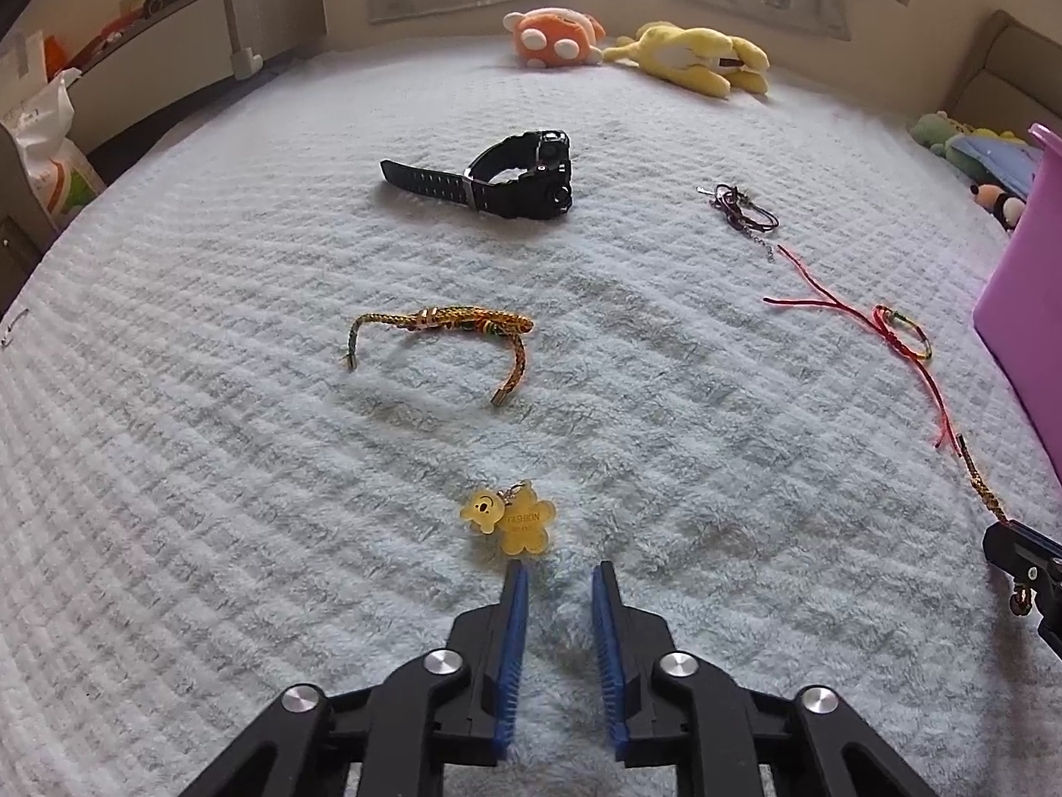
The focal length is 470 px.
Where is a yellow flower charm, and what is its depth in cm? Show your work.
Pixel: (523, 527)
Edges: (508, 554), (544, 500)
Size in pixels = sqrt((544 - 508)^2 + (554 - 500)^2) = 65 px
Physical size: about 2.0 cm
Distance from the camera = focal length * physical size / size in pixels = 470 * 2.0 / 65 = 14.5 cm
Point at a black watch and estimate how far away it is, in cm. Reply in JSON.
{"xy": [540, 195], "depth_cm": 23.0}
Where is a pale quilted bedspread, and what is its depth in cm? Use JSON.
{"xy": [199, 517], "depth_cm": 13.7}
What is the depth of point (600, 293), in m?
0.204
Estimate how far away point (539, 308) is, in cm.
19.9
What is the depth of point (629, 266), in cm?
22.0
